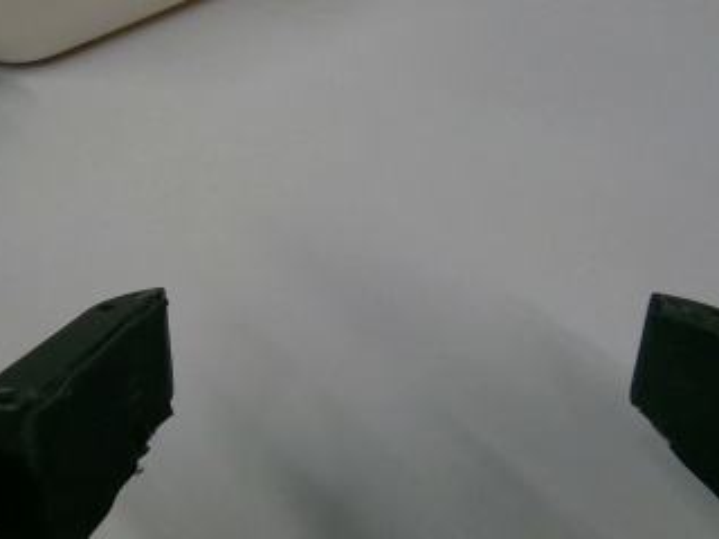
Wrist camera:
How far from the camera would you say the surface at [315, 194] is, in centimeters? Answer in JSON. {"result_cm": 19.0}
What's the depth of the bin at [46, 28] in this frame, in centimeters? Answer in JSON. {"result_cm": 25.1}
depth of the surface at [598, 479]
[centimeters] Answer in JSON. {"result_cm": 12.0}
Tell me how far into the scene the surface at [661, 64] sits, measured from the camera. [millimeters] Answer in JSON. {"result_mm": 233}
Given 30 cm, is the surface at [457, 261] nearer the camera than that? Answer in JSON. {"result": true}
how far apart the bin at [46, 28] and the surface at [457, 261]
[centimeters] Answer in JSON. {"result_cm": 24.8}
